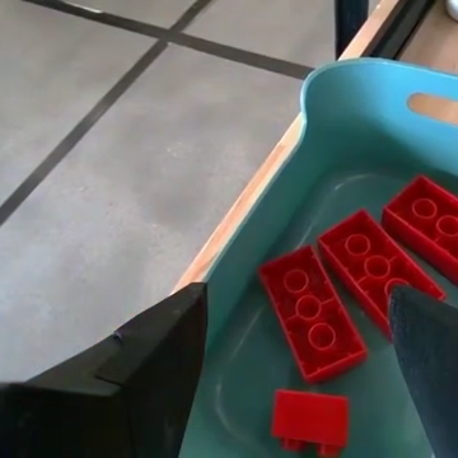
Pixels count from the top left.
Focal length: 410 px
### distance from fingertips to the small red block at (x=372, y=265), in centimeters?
11.4 centimeters

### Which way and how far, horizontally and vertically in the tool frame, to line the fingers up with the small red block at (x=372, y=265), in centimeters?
right 4.3 centimeters, down 3.4 centimeters

